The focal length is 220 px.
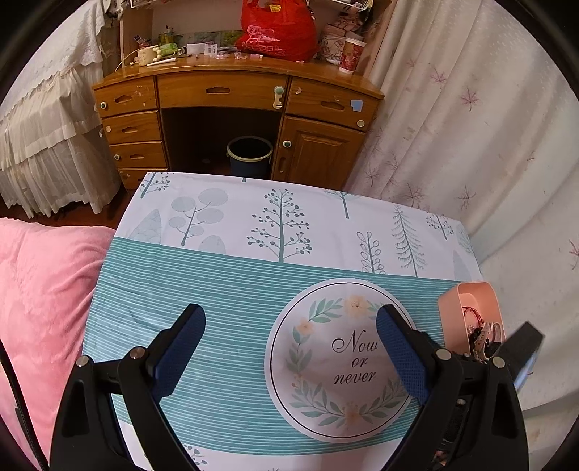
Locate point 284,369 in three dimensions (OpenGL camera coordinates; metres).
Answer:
(-0.004, -0.130, -0.208)

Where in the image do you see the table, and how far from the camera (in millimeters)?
(216, 283), 246 millimeters

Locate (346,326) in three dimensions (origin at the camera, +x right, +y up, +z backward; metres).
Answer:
(0.068, -0.096, -0.245)

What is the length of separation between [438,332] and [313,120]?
2.570ft

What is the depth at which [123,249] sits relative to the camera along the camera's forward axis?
240 mm

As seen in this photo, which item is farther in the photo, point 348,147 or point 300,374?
point 348,147

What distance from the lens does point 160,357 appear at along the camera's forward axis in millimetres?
66

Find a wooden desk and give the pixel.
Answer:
(235, 108)

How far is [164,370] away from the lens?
0.066 meters

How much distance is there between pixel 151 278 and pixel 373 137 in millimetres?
854

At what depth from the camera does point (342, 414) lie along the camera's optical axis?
18.7 cm

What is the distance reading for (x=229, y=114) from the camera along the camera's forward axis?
1.041m

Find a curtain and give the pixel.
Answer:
(470, 126)

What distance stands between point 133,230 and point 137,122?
76.2 centimetres

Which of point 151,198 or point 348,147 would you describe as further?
point 348,147

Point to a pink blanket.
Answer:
[39,290]

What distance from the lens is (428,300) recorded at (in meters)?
0.282

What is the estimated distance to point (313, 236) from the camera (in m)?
0.305

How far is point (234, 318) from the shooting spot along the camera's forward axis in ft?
0.750

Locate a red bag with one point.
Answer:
(278,32)

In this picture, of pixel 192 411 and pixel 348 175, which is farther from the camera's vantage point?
pixel 348 175

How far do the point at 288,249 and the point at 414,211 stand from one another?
27.0 centimetres

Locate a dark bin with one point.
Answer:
[250, 154]
